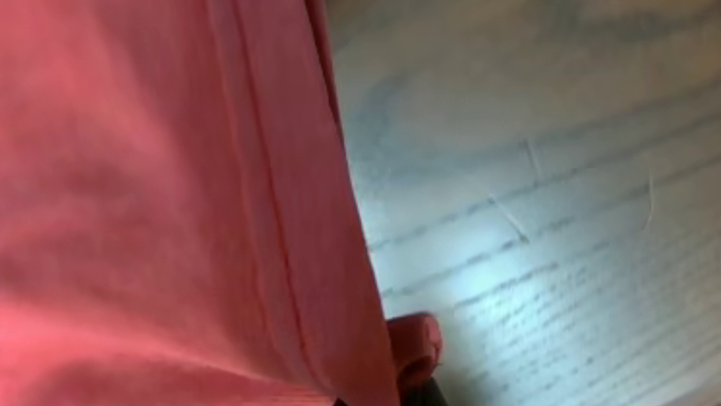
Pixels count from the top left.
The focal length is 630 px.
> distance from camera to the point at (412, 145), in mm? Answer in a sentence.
The photo places the point at (412, 145) at a depth of 212 mm.
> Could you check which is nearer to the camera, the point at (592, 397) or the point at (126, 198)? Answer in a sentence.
Of the two, the point at (592, 397) and the point at (126, 198), the one nearest the camera is the point at (126, 198).
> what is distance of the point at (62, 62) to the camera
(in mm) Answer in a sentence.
The point at (62, 62) has a depth from the camera of 192 mm.
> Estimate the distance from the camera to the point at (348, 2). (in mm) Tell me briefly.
The point at (348, 2) sits 192 mm from the camera.
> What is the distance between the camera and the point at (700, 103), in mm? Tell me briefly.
The scene depth at the point at (700, 103) is 206 mm.
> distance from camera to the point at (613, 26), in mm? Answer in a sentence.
The estimated depth of the point at (613, 26) from the camera is 195 mm.
